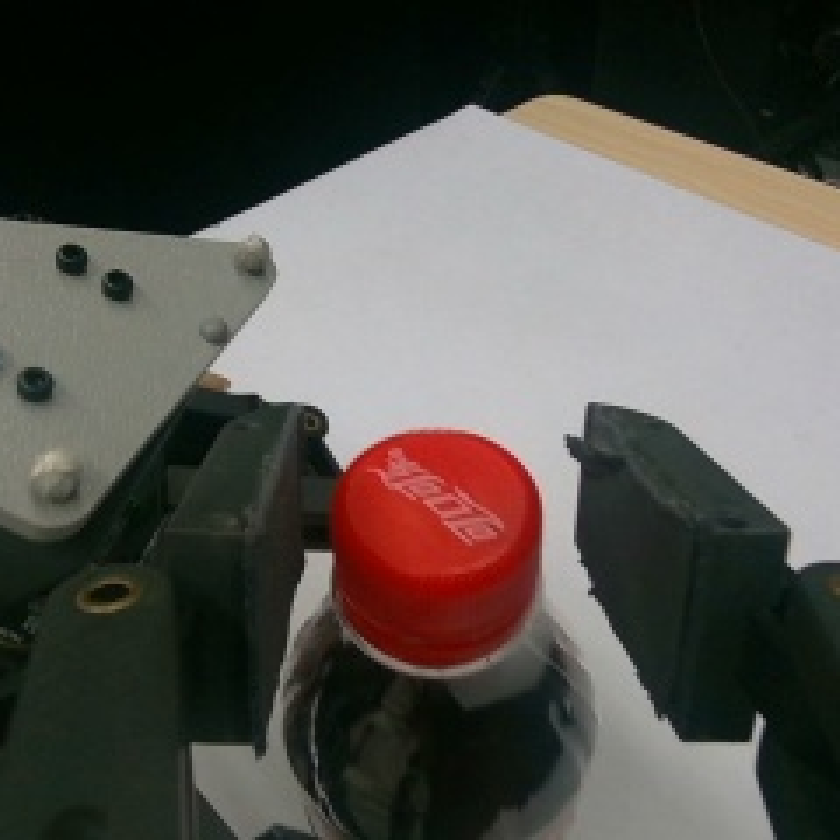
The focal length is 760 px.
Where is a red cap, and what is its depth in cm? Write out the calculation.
Pixel: (435, 505)
Edge pixels: (437, 432), (437, 666)
Size in the image = 666 − 432 = 234 px
Physical size ≈ 3.3 cm
Depth = focal length × physical size / size in the image = 760 × 3.3 / 234 = 10.7 cm
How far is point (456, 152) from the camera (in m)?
0.56
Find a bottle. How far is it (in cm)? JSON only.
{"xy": [435, 691], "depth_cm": 12.1}
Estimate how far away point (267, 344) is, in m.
0.43
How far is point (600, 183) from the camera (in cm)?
51.2
